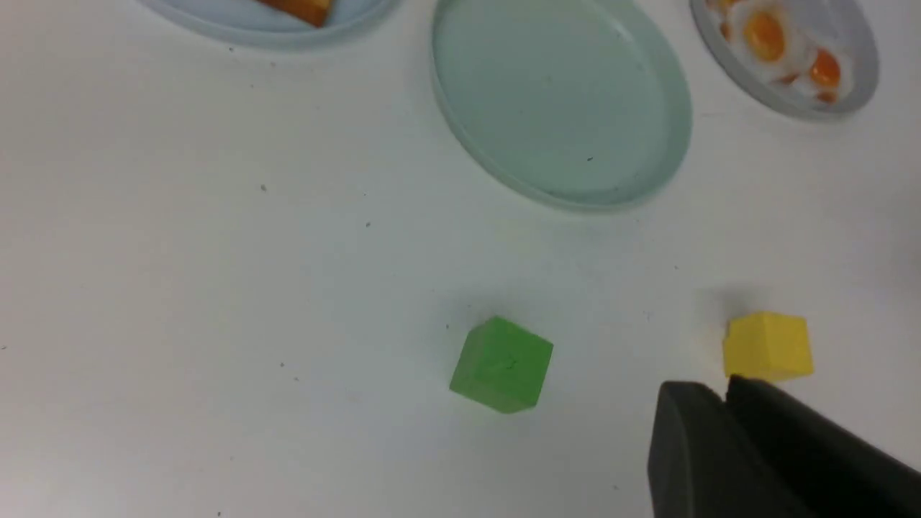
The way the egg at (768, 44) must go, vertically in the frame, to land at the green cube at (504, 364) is down.
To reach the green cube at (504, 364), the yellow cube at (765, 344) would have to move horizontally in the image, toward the left.
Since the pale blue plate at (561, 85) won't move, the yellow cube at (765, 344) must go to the left in the image to meet it.
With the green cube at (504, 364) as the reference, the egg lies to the right in the picture.
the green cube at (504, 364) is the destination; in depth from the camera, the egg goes closer
